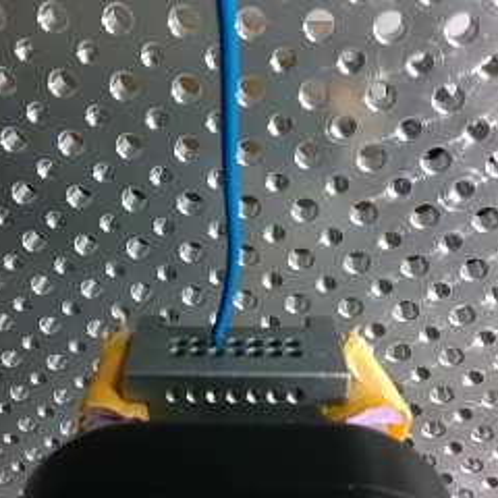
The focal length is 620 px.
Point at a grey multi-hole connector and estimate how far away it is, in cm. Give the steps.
Location: (268, 378)
Endpoints: (125, 369), (347, 369)
Apparent size = 347 − 125 = 222 px
Actual size ≈ 4.0 cm
Distance = focal length × actual size ÷ apparent size = 620 × 4.0 ÷ 222 = 11.2 cm
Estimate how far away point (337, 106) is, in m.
0.195
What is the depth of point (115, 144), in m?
0.210
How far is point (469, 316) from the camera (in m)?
0.234
